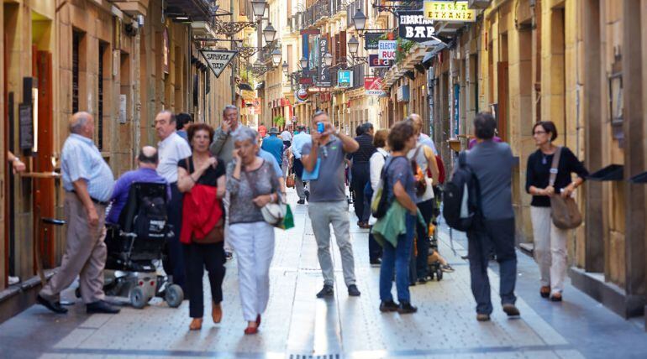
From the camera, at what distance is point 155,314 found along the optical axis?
1173 cm

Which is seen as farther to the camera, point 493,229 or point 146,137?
point 146,137

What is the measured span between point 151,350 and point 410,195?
3037mm

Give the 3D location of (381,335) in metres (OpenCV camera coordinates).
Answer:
(0.48, 1.27, 10.53)

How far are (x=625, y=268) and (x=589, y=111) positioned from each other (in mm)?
2273

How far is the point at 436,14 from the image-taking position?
963 inches

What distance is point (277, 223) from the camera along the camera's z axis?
35.0 feet

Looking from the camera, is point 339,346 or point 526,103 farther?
point 526,103

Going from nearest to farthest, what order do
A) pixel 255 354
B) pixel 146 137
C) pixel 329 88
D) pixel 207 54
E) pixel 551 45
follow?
pixel 255 354
pixel 551 45
pixel 146 137
pixel 207 54
pixel 329 88

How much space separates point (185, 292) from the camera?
12.8 meters

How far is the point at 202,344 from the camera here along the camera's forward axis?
1016cm

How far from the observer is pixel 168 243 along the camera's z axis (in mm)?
12812

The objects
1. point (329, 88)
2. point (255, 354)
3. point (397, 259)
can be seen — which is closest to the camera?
point (255, 354)

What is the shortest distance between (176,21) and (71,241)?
17016 mm

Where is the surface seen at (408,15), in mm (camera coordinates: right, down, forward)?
(1955, -3765, 29625)

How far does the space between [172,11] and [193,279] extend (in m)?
17.0

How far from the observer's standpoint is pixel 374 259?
622 inches

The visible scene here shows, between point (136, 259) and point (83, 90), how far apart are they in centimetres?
552

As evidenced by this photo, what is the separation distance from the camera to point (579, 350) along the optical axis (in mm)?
9680

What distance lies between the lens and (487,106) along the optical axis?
22.3 metres

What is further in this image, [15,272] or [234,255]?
[234,255]

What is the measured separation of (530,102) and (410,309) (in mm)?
7961

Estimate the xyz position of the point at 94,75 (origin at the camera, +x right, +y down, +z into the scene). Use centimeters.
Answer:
(-312, -143, 1762)
